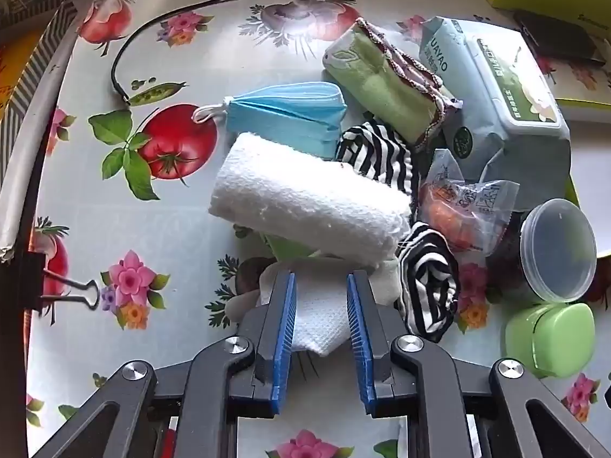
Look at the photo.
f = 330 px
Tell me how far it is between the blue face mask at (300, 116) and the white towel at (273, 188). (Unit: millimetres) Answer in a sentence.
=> The Euclidean distance from the blue face mask at (300, 116) to the white towel at (273, 188) measures 80mm.
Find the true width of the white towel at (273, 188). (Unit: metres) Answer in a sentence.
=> The white towel at (273, 188) is approximately 0.045m in width.
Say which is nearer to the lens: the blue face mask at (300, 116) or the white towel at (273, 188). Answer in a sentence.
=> Of the blue face mask at (300, 116) and the white towel at (273, 188), the camera is closer to the white towel.
